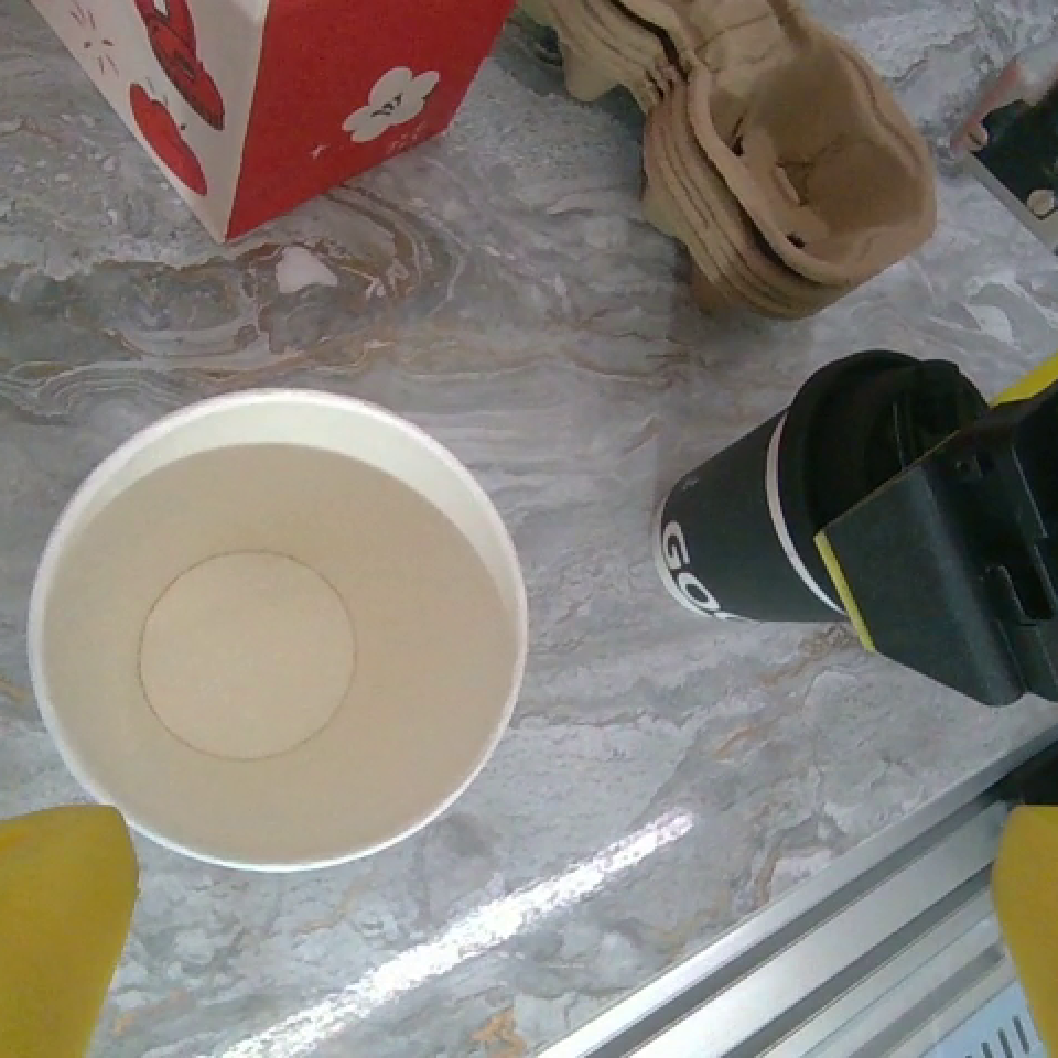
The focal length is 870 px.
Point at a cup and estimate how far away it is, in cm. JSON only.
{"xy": [278, 600], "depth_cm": 26.3}
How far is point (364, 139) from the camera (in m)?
0.298
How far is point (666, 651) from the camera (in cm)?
35.0
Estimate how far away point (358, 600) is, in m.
0.257
